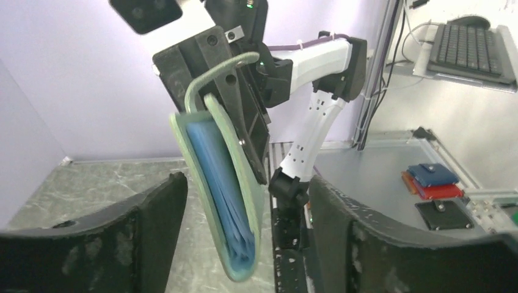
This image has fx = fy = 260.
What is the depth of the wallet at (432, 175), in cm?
66.5
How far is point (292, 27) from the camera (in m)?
0.686
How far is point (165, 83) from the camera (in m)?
0.197
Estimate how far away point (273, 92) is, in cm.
33.9
